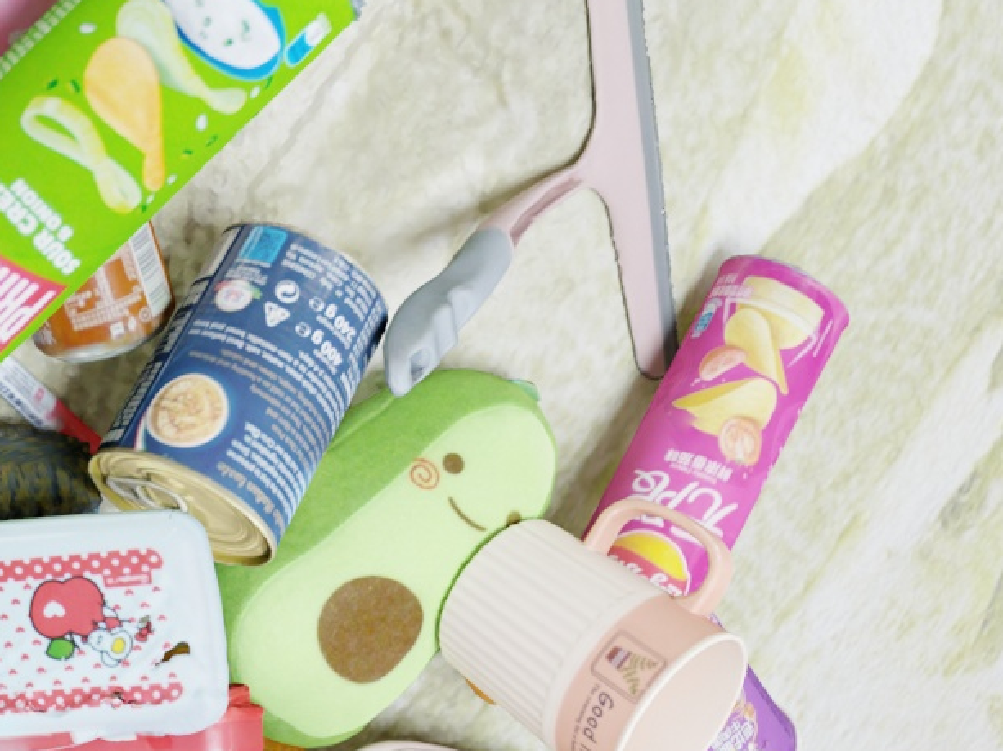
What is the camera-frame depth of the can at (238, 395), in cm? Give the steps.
Edge pixels: (288, 227), (136, 511)
Physical span across the view ≈ 12.2 cm
Span in pixels = √((288 − 136)² + (511 − 227)²) = 322 px
Focal length ≈ 1500 px
Depth = focal length × physical span / span in pixels = 1500 × 12.2 / 322 = 56.8 cm
